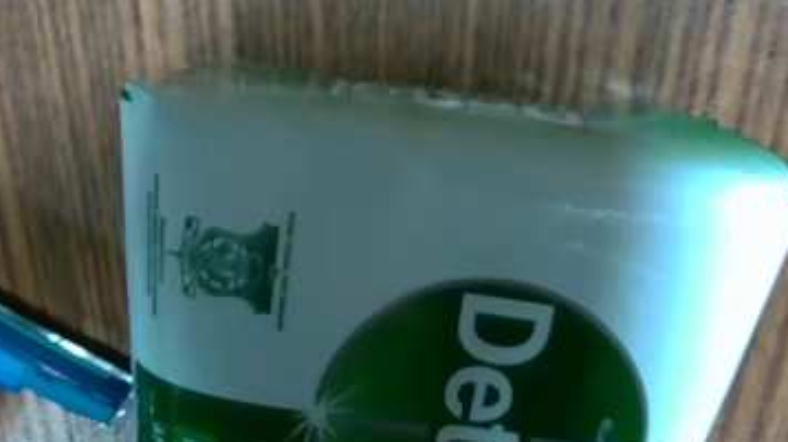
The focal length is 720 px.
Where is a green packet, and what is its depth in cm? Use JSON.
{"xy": [452, 278], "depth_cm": 5.8}
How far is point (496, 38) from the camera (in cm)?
7.8
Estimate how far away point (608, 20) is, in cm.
7.7
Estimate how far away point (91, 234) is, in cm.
8.8
